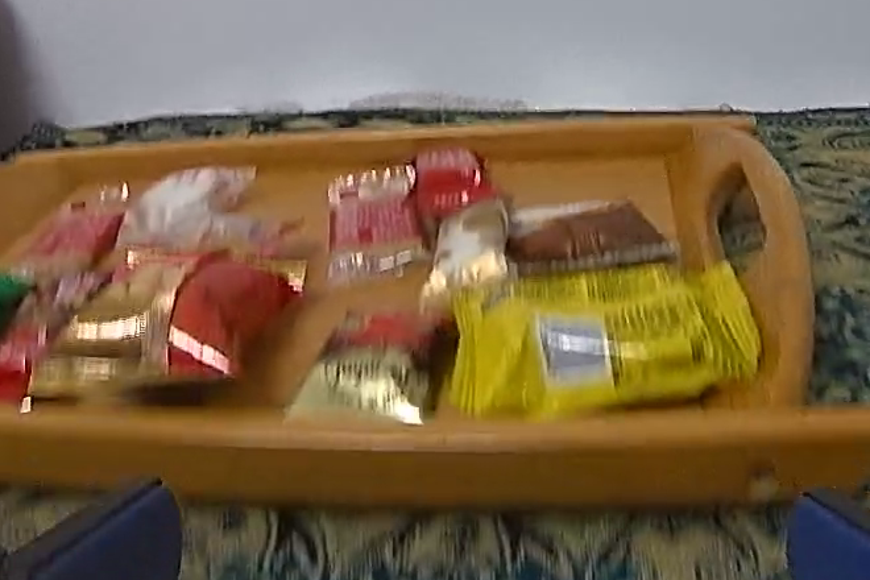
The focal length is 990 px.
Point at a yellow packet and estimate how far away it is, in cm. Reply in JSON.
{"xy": [626, 335], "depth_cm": 26.7}
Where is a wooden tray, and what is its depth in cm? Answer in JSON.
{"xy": [655, 460], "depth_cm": 22.6}
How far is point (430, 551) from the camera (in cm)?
23.3
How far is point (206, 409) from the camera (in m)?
0.281
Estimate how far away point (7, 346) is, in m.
0.292
